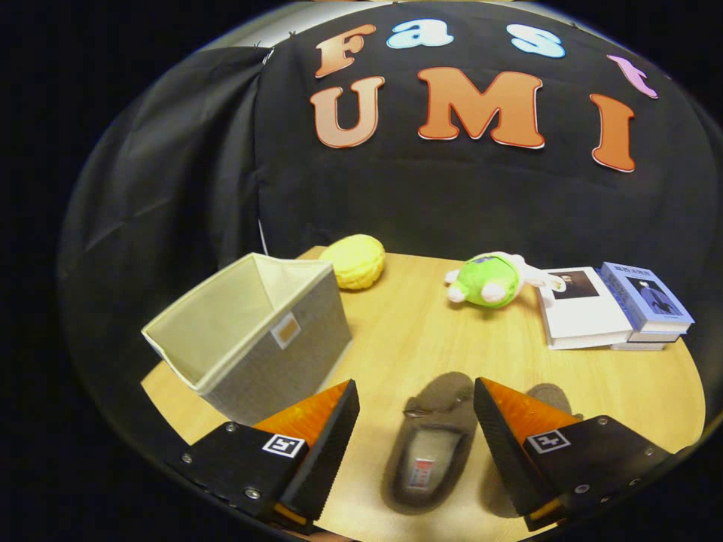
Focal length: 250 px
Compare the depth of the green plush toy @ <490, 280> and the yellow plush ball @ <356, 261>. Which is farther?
the yellow plush ball

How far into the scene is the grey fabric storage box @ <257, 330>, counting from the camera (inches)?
9.4 inches

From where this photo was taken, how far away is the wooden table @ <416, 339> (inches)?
16.1 inches

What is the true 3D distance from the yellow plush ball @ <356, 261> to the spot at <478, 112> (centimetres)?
57.6 centimetres

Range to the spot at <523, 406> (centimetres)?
8.3 centimetres

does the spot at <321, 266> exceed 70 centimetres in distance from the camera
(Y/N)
N

